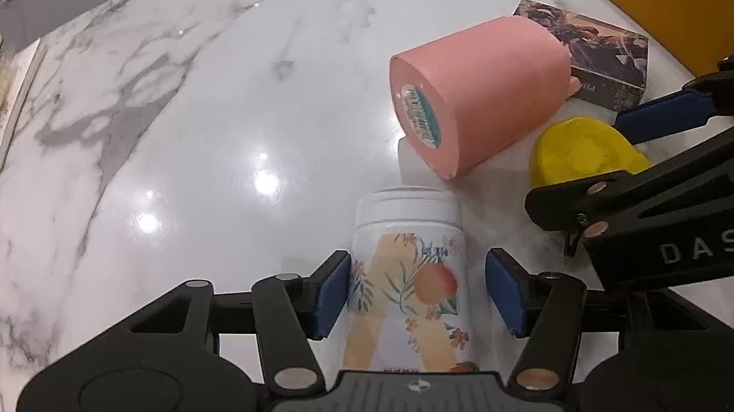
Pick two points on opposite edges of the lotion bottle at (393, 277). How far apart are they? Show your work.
Physical size ≈ 4.0 cm
Edges: (351, 277), (467, 279)
Size in pixels = sqrt((467 - 351)^2 + (279 - 277)^2) = 116 px
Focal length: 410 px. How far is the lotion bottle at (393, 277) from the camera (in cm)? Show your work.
Distance = focal length * physical size / size in pixels = 410 * 4.0 / 116 = 14.1 cm
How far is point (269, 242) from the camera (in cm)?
17.7
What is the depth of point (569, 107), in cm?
21.8
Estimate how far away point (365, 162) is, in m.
0.203
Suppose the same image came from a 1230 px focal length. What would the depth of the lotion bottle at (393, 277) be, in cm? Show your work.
Distance = focal length * physical size / size in pixels = 1230 * 4.0 / 116 = 42.4 cm
